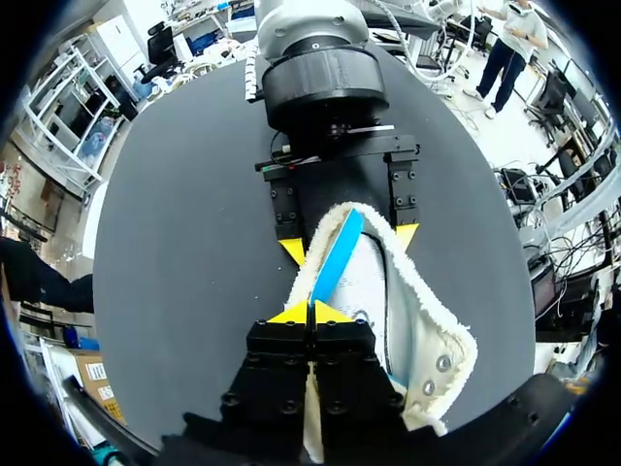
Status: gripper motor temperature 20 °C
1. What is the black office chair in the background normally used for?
Sitting at a desk
2. Estimate how far from the lens the surface at (147,145) is. (Unit: cm) Roughly is fine. Answer in a sentence.
Along the camera's viewing axis, the surface at (147,145) is 29 cm out.
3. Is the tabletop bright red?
No, the tabletop is dark grey.
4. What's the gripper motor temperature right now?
The gripper motor temperature is 20 °C.
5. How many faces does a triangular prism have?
Five faces
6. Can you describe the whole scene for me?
Black grippers with yellow tips are working around a white, fleecy item with metal eyelets and a blue strip, above a dark grey table. Around the table is a cluttered room with shelves, chairs, cables and boxes. A person in a light top and dark trousers stands in the background.
7. Depth-wise, which is further back, the surface at (486,245) or the surface at (468,112)? Answer in a sentence.
Of the surface at (486,245) and the surface at (468,112), the one with the larger depth is the surface at (468,112).
8. Is the surface at (379,192) less than 11 cm away from where the picture was taken? (Y/N)
N
9. What's the distance from my viewpoint to the white fleece-lined sneaker at (441,364) in cm? Roughly is fine. Answer in a sentence.
In camera coordinates, the white fleece-lined sneaker at (441,364) has a depth of 7 cm.
